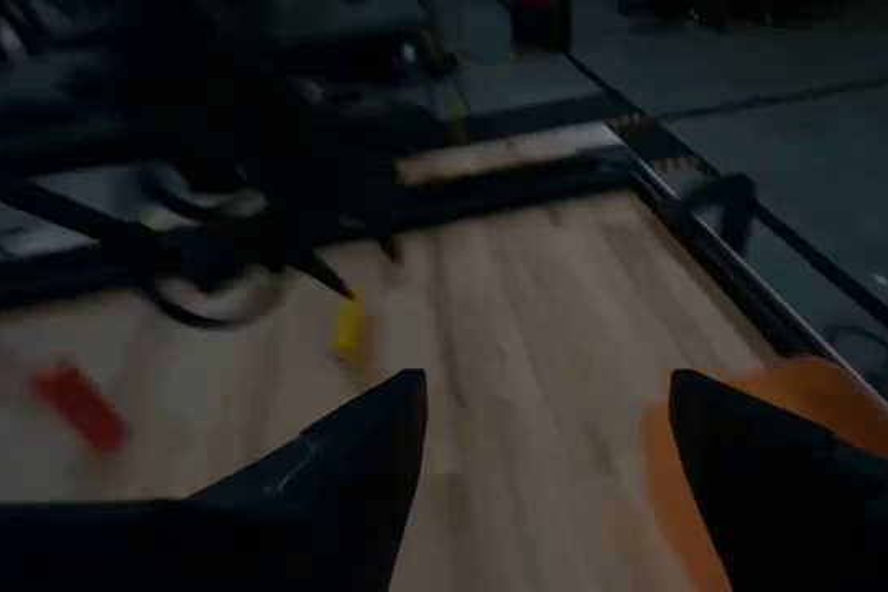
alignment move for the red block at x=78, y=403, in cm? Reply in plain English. Shift 29.9 centimetres left and 13.8 centimetres down.
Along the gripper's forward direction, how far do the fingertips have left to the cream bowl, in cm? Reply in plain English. I'd need a view that shows the cream bowl, and this one doesn't.
